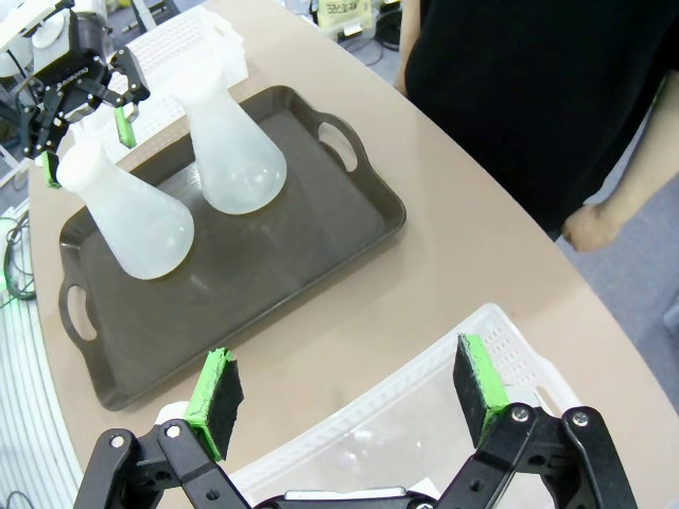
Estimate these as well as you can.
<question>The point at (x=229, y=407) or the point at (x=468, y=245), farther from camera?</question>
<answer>the point at (x=468, y=245)</answer>
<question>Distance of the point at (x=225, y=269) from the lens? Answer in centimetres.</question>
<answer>40.9cm</answer>
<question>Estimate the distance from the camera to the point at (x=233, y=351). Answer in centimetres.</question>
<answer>37.5cm</answer>
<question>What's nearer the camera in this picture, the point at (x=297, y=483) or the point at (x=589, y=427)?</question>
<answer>the point at (x=589, y=427)</answer>
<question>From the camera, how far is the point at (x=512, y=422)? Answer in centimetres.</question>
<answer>8.4cm</answer>
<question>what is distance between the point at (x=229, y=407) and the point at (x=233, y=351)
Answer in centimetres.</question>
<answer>26.7cm</answer>
